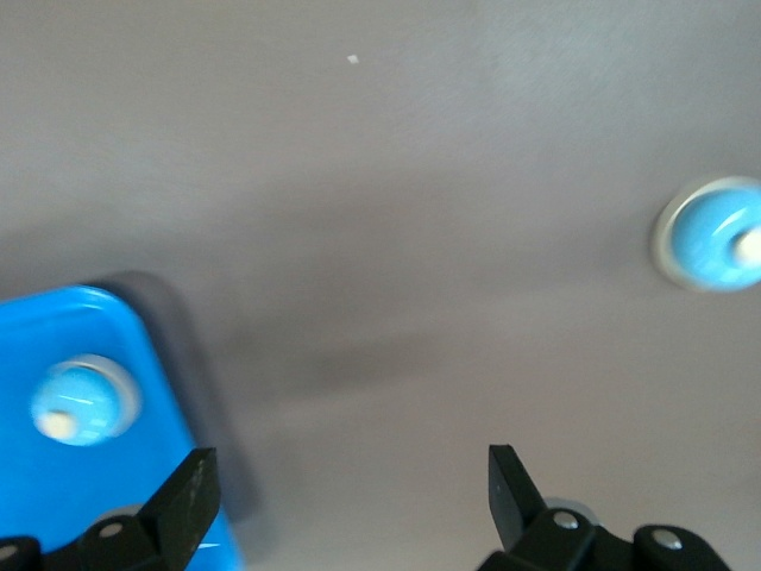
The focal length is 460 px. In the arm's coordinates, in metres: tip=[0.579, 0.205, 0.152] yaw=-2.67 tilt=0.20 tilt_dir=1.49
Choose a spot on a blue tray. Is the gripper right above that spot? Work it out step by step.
Blue tray: pixel (60, 487)
Where the gripper would land: (388, 312)
Error right in the image: about -0.273 m
Error up in the image: about -0.156 m
Image right, in the arm's axes = (cos(yaw), sin(yaw)) = (cos(-2.67), sin(-2.67)) = (-0.891, -0.454)
Image up, in the arm's axes = (-sin(yaw), cos(yaw)) = (0.454, -0.891)
Move = error right * image right + error up * image up = -0.273 * (-0.891, -0.454) + (-0.156) * (0.454, -0.891) = (0.172, 0.263) m
New position = tip + move = (0.579, 0.205) + (0.172, 0.263) = (0.751, 0.468) m
Length of the move = sqrt(0.172^2 + 0.263^2) = 0.314 m
Lined up (within 0.02 m)? 0.314 >= 0.02, so no
